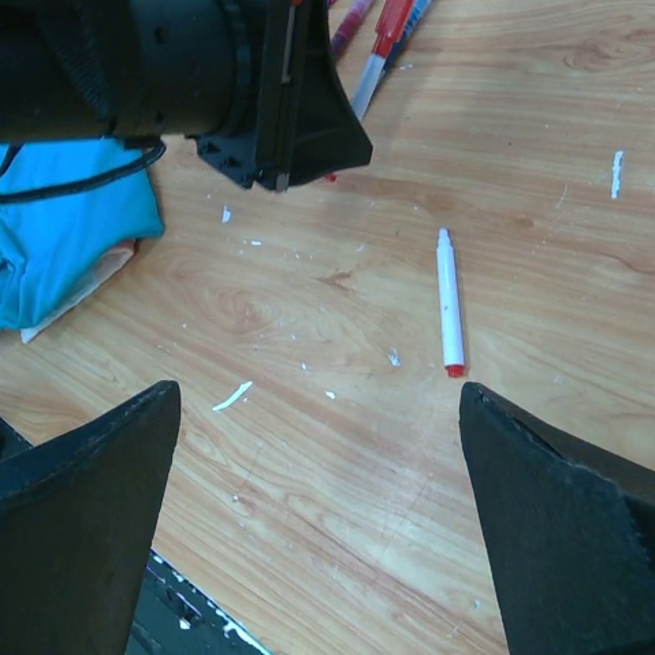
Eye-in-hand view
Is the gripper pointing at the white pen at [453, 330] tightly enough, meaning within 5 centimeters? No
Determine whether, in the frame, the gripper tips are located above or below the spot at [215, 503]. Above
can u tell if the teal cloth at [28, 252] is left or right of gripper Left
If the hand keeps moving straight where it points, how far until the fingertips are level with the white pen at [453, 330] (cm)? Roughly 9.2 centimeters
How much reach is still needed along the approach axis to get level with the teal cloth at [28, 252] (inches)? Roughly 11.1 inches
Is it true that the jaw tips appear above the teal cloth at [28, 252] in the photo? No
